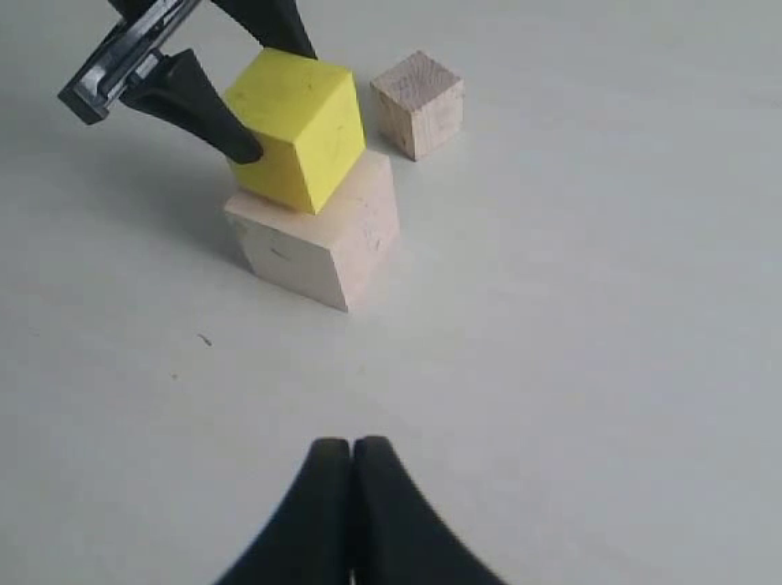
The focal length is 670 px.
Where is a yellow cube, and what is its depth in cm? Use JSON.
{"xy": [295, 101], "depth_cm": 36.4}
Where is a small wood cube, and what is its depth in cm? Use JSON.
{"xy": [419, 94], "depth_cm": 49.3}
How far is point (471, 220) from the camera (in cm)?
48.8
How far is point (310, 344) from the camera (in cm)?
45.6
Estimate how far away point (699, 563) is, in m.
0.348
